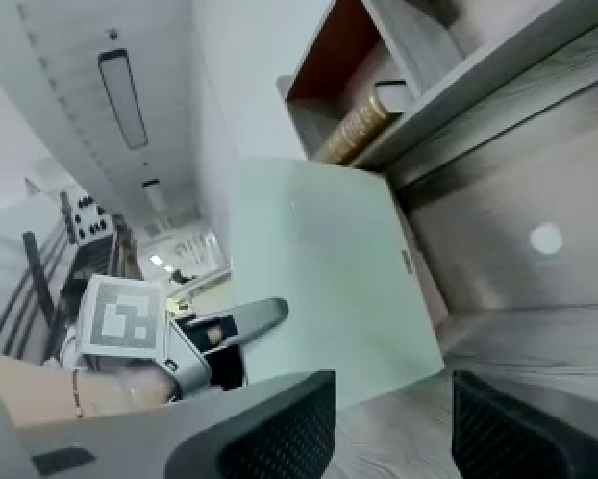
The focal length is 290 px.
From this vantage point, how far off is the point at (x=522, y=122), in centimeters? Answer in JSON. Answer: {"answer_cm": 27.7}
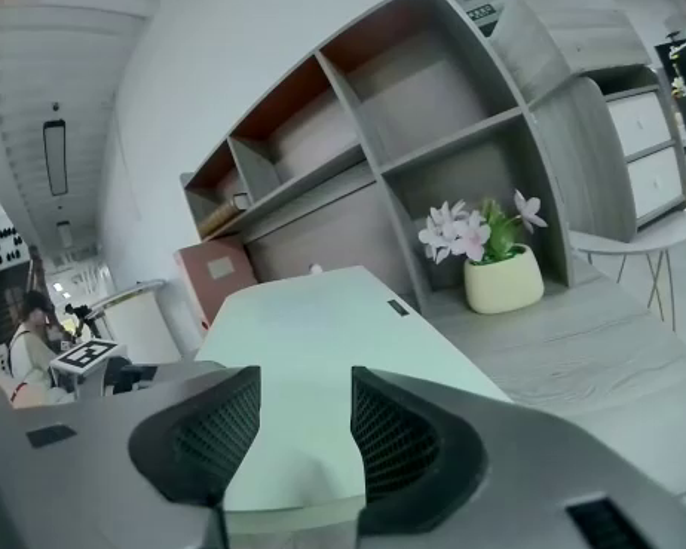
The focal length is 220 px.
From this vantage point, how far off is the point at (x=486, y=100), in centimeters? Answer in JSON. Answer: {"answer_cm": 33.4}
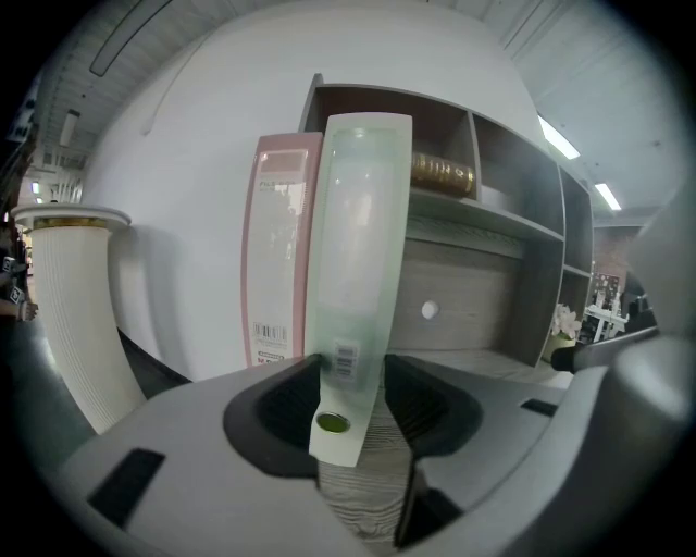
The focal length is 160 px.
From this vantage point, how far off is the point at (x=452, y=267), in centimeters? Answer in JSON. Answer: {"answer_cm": 36.2}
